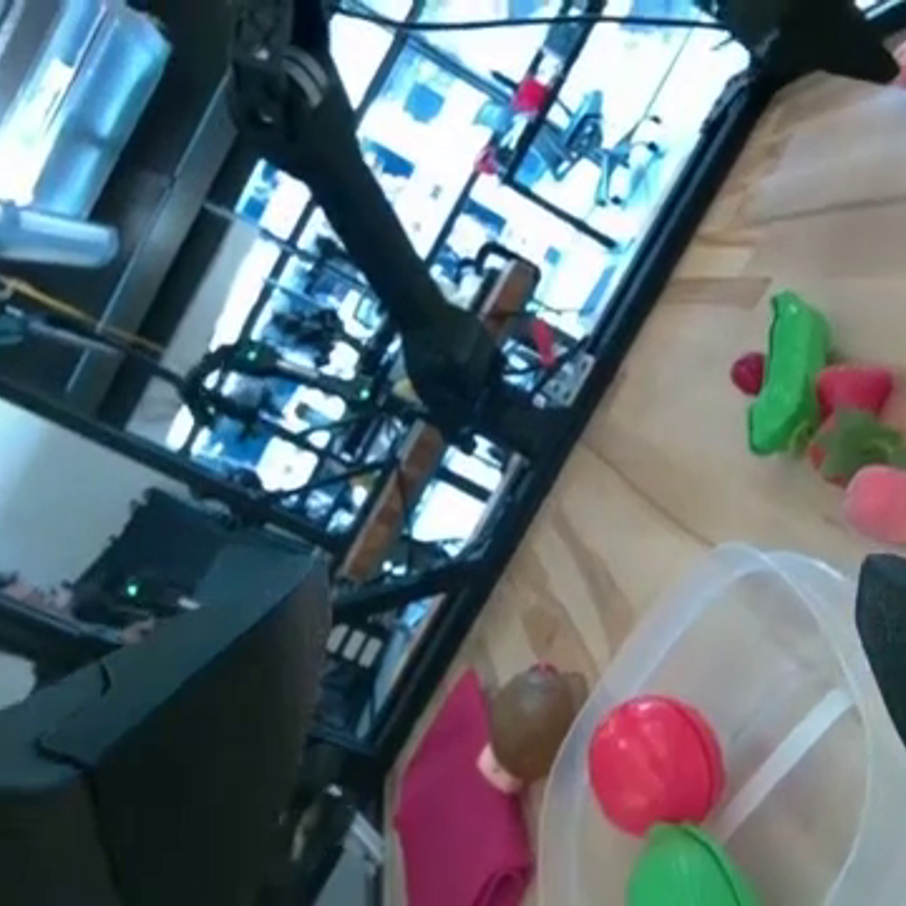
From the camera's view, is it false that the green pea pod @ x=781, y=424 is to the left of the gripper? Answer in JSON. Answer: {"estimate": "yes"}
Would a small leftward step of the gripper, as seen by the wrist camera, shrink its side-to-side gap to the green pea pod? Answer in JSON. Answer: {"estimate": "no"}
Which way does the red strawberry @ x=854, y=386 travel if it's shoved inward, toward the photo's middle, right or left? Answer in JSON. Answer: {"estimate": "left"}
